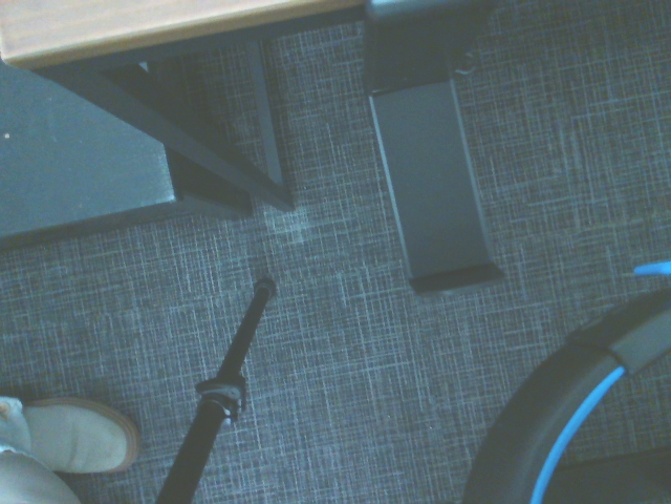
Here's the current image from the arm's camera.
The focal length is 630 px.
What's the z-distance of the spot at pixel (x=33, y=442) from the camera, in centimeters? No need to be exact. 92 centimeters
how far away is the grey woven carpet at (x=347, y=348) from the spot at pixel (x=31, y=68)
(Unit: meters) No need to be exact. 0.78 meters
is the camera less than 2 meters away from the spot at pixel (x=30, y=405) yes
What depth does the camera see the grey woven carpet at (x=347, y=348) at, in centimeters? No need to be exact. 96 centimeters
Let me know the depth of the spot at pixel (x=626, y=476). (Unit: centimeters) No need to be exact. 93 centimeters
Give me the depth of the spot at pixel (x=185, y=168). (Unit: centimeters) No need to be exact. 55 centimeters
